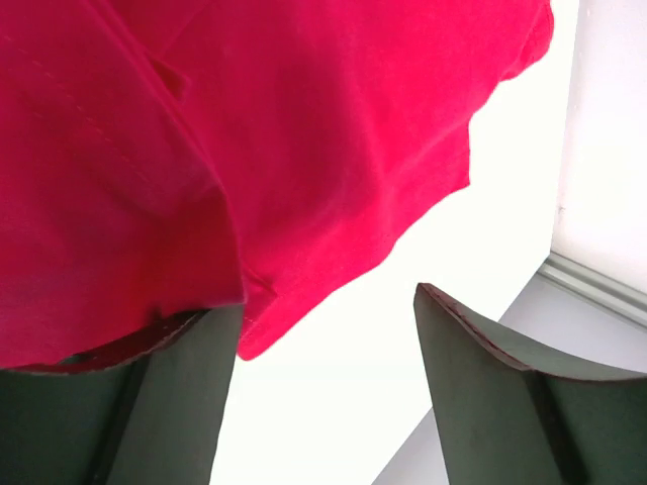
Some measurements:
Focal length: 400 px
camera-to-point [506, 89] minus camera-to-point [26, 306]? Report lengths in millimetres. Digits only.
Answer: 146
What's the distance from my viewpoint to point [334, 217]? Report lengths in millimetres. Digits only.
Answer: 169
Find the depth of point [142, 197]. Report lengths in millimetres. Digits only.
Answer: 107
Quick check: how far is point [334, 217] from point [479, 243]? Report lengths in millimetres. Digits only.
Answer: 207
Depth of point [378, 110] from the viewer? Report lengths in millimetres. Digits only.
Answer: 158
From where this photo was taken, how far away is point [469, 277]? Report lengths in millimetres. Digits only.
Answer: 351
